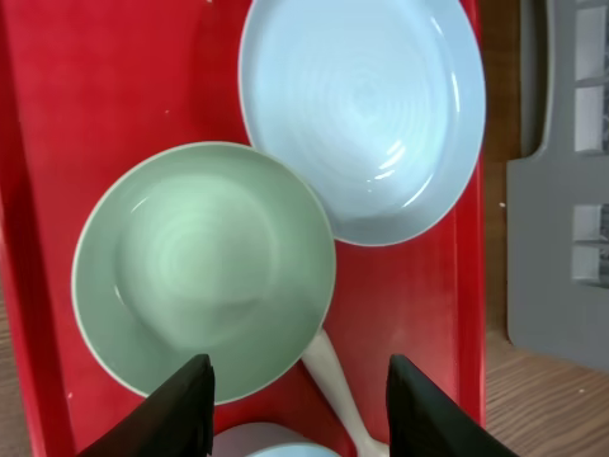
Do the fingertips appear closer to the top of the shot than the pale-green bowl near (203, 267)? no
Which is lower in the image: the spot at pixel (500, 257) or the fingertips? the fingertips
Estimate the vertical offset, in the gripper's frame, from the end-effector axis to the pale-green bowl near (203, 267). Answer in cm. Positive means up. -5
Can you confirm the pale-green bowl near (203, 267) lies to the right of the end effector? no
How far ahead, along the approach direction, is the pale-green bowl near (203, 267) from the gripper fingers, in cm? 12
